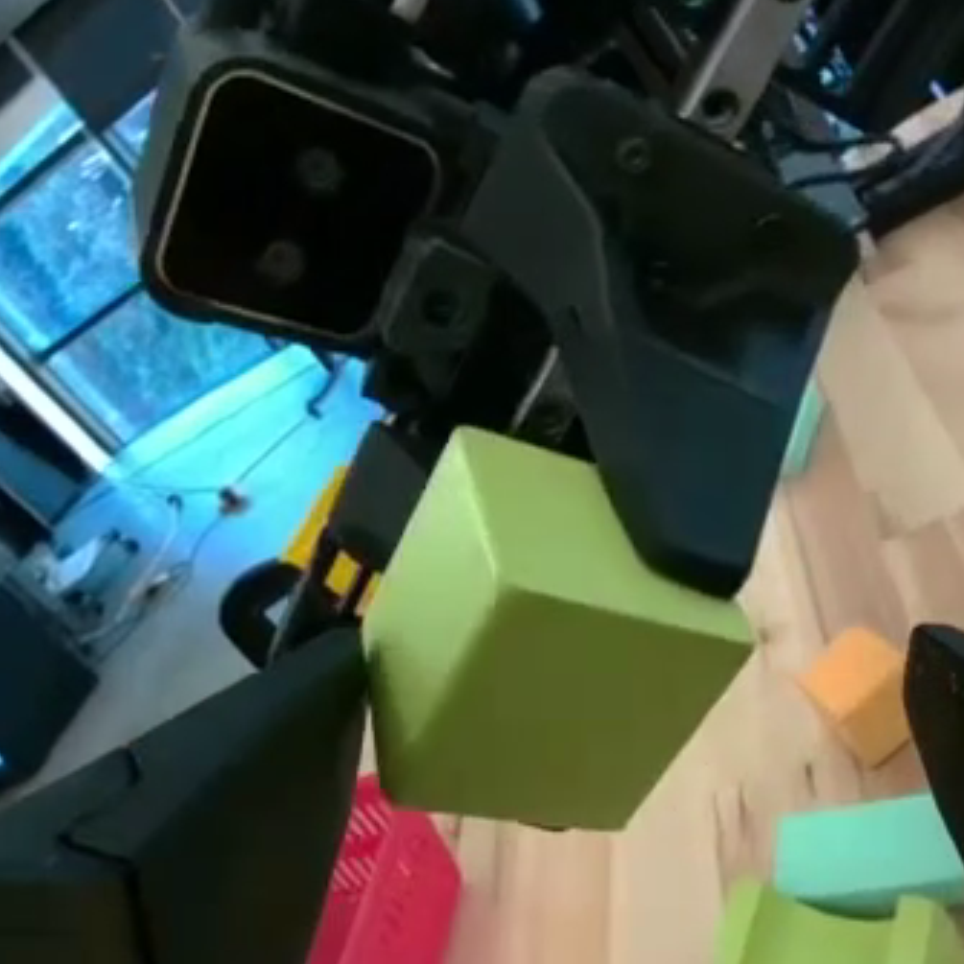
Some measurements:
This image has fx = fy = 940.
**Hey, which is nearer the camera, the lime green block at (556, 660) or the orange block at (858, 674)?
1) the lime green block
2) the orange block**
1) the lime green block

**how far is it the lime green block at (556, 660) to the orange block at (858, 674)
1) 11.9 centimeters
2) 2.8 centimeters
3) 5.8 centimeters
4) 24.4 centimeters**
4) 24.4 centimeters

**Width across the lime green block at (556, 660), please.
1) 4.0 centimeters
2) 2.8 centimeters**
1) 4.0 centimeters

